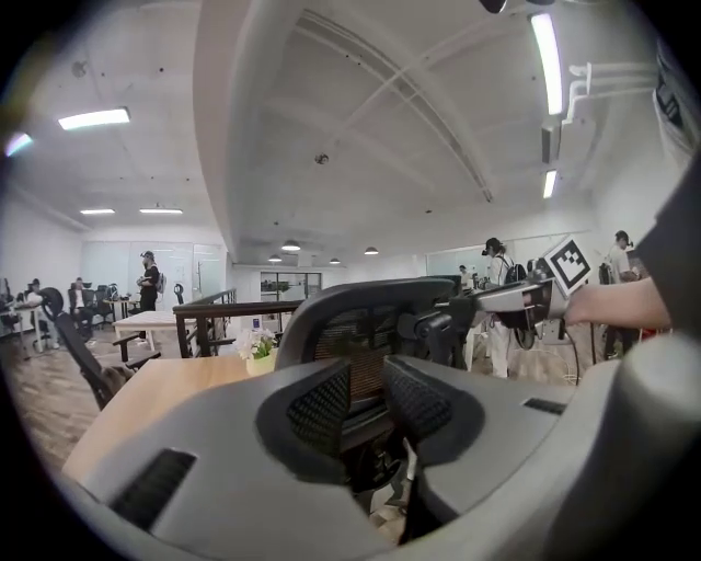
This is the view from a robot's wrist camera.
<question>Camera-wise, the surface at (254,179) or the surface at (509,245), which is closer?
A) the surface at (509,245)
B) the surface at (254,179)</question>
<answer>B</answer>
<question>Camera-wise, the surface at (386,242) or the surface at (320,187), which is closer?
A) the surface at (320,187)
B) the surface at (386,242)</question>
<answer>A</answer>
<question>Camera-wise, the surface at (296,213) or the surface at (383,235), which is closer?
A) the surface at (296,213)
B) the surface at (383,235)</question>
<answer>A</answer>
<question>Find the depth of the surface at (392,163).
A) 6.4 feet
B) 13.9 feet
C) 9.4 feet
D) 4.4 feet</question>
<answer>C</answer>
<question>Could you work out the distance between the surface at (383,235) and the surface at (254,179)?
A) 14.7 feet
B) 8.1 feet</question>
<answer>A</answer>
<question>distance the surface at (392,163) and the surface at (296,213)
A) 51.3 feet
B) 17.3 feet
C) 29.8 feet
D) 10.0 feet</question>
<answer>D</answer>
